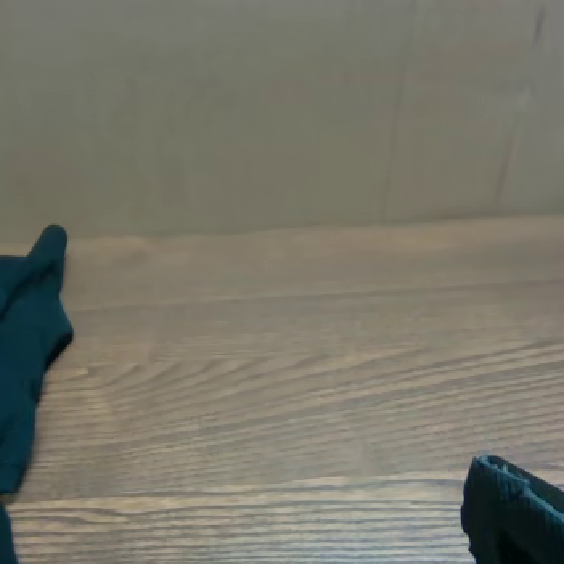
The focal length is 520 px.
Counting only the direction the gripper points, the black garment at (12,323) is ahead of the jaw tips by 11.1 inches.
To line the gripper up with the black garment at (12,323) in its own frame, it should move 6.3 inches left and 5.1 inches down.
